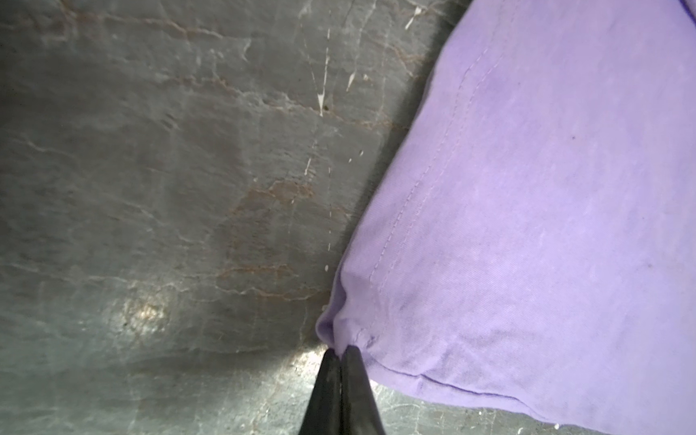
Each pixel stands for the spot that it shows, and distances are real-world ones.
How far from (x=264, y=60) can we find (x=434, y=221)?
81mm

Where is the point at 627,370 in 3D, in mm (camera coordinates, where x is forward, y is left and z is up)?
(165, -166, -85)

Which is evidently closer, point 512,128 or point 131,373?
point 131,373

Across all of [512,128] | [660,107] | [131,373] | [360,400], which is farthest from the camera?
[660,107]

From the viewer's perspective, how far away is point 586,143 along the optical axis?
4.87 inches

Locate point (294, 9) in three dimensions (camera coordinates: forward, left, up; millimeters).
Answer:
(85, 17, 62)

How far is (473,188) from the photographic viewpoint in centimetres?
11.0

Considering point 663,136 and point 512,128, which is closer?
point 512,128

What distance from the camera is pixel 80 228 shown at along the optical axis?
7.7cm

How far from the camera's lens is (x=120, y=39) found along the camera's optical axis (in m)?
0.07

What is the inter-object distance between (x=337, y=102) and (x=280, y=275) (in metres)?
0.06

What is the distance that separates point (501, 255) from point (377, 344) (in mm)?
63

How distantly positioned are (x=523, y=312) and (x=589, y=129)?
0.272 ft

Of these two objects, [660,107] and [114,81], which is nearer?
[114,81]

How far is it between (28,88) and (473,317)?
164 millimetres

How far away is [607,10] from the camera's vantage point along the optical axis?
11.7cm

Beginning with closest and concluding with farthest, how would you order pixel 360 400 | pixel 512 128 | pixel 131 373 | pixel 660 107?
pixel 360 400 → pixel 131 373 → pixel 512 128 → pixel 660 107

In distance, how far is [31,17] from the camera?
0.07 metres

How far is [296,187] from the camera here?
0.308ft

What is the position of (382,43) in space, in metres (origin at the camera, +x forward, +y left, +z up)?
(0.095, -0.012, 0.057)

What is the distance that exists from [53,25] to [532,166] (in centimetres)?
16.4

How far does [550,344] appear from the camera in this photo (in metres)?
0.14

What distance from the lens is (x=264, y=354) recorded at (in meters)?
0.10
